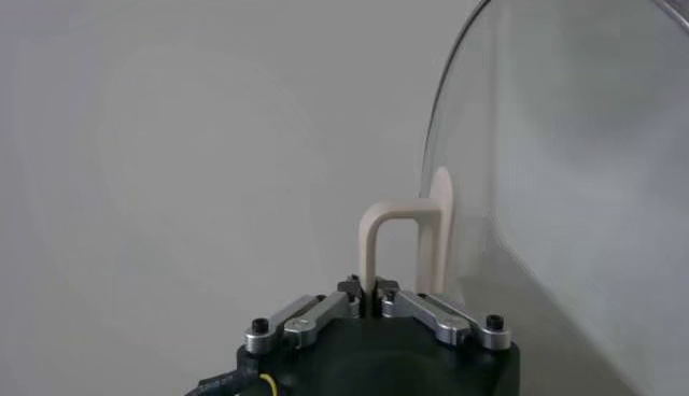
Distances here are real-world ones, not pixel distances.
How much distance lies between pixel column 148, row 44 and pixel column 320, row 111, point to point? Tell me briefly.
Straight line: 280 mm.
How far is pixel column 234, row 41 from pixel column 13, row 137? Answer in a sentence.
I get 414 mm.
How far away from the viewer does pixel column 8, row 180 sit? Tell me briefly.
614 mm from the camera.
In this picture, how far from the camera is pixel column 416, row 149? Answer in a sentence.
The camera is 595 mm from pixel column 416, row 149.
